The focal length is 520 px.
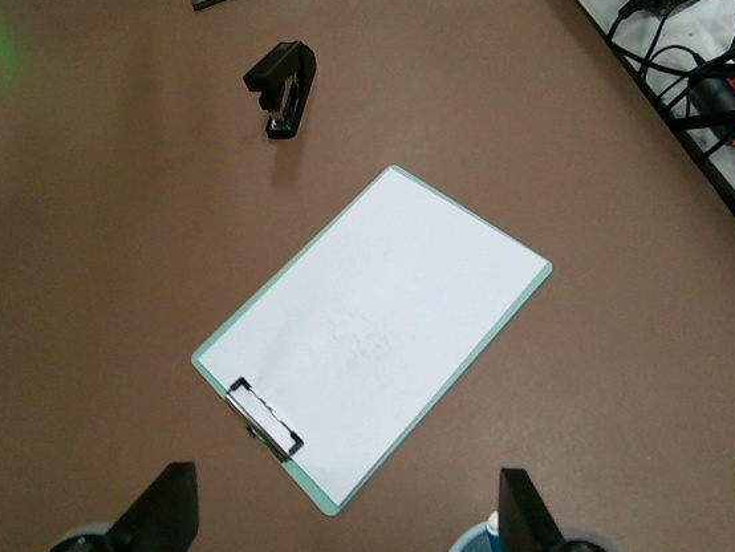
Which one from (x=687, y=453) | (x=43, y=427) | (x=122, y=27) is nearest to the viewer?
(x=687, y=453)

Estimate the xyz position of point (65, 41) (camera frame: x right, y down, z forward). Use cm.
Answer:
(-50.6, -39.3, 88.7)

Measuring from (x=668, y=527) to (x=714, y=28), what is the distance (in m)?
0.568

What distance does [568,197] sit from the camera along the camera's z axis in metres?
0.527

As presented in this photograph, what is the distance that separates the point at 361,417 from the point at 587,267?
0.256 meters

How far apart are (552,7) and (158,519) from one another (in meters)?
0.745

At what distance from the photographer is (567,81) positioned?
60.4 centimetres

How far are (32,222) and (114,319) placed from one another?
22.5 cm

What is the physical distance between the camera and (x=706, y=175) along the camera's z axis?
0.514 m

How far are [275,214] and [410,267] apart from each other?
18.0 cm

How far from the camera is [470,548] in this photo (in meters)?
0.334

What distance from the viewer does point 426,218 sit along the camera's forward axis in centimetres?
55.0

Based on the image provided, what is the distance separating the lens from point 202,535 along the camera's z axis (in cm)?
44.4

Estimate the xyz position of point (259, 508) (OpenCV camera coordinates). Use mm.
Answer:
(-94, 203, 444)

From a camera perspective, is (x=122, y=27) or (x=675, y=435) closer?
(x=675, y=435)

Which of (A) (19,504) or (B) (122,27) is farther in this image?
(B) (122,27)

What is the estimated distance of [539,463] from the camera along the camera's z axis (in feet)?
1.346

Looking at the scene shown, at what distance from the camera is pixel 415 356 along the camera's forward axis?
1.567 ft

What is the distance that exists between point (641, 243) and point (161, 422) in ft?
1.637

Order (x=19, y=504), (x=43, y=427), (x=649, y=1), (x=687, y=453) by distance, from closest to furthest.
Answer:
(x=687, y=453) → (x=19, y=504) → (x=43, y=427) → (x=649, y=1)

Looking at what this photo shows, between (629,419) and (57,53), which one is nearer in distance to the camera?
(629,419)

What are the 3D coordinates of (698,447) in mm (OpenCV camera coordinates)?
(262, 136, 390)

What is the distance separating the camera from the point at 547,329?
0.464m
